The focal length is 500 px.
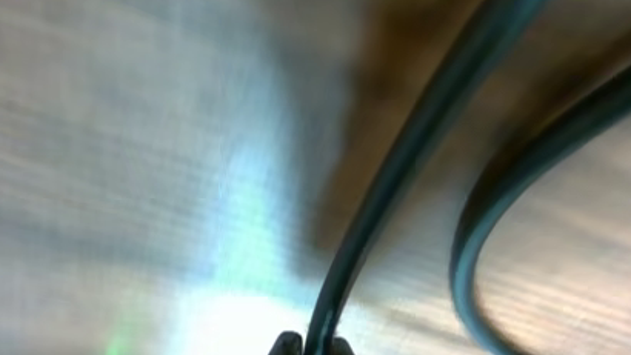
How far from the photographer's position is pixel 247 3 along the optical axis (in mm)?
48

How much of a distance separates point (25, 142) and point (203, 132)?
0.03 m

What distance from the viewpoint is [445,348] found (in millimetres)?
116

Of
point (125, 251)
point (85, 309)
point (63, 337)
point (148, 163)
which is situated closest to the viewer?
point (148, 163)

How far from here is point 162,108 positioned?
6.2 centimetres

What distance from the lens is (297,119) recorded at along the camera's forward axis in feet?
0.20

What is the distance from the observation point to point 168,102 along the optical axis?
0.06 metres

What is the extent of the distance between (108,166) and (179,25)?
0.106 ft

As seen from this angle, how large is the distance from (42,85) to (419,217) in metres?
0.05

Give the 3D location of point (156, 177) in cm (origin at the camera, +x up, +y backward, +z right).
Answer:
(0.0, -7.6, -2.4)

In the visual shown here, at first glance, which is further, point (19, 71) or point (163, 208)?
point (163, 208)

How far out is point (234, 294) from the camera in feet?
0.36

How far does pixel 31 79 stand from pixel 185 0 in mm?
26

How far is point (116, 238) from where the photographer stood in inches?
3.73

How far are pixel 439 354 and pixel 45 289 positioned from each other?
9.8 centimetres

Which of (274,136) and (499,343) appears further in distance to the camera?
(499,343)

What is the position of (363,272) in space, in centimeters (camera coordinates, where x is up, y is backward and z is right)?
(-1.7, -8.9, 0.9)

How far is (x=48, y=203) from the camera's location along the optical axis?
0.285 ft

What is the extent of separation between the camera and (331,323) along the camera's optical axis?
92mm

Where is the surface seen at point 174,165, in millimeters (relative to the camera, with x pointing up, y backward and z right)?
(2, -72, -20)

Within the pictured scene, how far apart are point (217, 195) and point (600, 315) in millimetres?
75

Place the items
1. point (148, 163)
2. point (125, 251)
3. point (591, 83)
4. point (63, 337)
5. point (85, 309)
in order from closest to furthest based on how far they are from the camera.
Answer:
1. point (591, 83)
2. point (148, 163)
3. point (125, 251)
4. point (85, 309)
5. point (63, 337)

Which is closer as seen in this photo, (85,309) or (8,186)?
(8,186)
